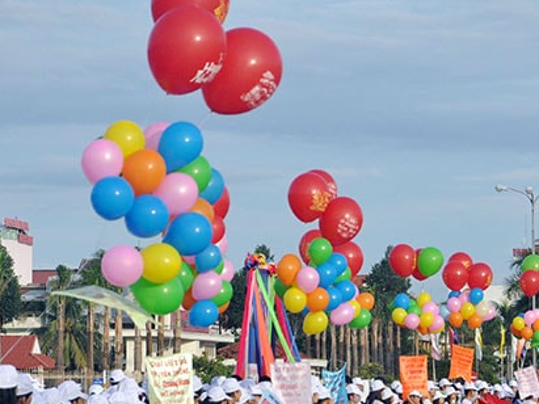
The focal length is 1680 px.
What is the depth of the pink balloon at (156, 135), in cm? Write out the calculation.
Opposite edges: (162, 121), (148, 149)
Actual span ≈ 34.9 cm
Apparent span = √((162 - 148)² + (149 - 121)²) = 31 px
Depth = focal length × actual span / apparent span = 1680 × 34.9 / 31 = 1891.4 cm
